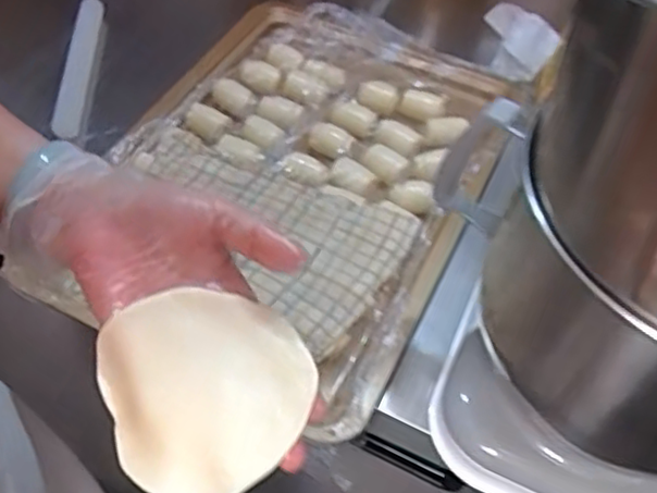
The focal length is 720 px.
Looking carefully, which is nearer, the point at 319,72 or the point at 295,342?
the point at 295,342

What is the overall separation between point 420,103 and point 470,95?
0.244 ft

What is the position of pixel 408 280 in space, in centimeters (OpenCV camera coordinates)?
(7.1, 3.0, 63.7)

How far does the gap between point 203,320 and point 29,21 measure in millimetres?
947

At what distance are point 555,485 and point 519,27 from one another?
53.4 cm

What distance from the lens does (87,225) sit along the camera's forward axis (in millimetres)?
361

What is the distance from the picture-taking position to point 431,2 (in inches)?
39.83

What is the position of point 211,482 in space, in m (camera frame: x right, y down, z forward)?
(-0.051, 0.103, 0.310)

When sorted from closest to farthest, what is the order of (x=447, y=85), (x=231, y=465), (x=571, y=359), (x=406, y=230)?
1. (x=231, y=465)
2. (x=571, y=359)
3. (x=406, y=230)
4. (x=447, y=85)

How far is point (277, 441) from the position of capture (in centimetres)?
31.8

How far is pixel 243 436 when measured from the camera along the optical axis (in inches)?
12.61

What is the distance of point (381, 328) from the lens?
1.963ft

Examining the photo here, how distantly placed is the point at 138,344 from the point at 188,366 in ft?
0.09

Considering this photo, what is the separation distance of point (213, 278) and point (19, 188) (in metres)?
0.12

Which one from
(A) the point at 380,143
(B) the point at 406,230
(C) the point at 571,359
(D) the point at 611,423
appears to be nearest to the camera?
(D) the point at 611,423

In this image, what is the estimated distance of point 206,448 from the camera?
31.7cm

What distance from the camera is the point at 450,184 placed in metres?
0.51

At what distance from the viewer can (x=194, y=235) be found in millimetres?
352

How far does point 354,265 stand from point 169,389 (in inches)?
12.15

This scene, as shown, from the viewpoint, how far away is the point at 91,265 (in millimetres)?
353

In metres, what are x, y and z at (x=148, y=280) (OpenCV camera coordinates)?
(-0.090, 0.017, 0.353)

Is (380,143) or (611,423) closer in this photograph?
(611,423)

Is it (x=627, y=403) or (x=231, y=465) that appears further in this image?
(x=627, y=403)
